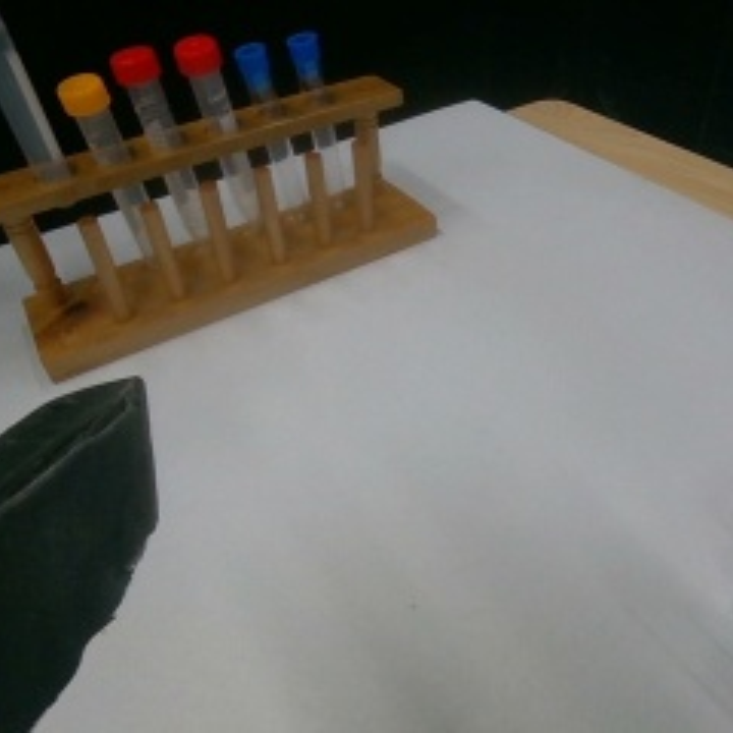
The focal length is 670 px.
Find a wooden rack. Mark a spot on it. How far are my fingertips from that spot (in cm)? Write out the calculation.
Where the fingertips would meet: at (460, 404), depth ≈ 11.2 cm
Wooden rack: at (102, 316), depth ≈ 35.8 cm
Ahead = object depth - fingertip depth = 35.8 - 11.2 = 24.6 cm
Right of the fingertips ≈ -17.4 cm
Down from the fingertips ≈ -3.3 cm
Total distance = sqrt(ahead^2 + right^2 + down^2) = sqrt(24.6^2 + (-17.4)^2 + (-3.3)^2) = 30.3 cm
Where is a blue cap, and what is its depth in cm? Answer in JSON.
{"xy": [248, 53], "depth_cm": 34.9}
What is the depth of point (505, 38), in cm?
130.8
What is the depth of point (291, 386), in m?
0.331
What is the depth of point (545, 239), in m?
0.420
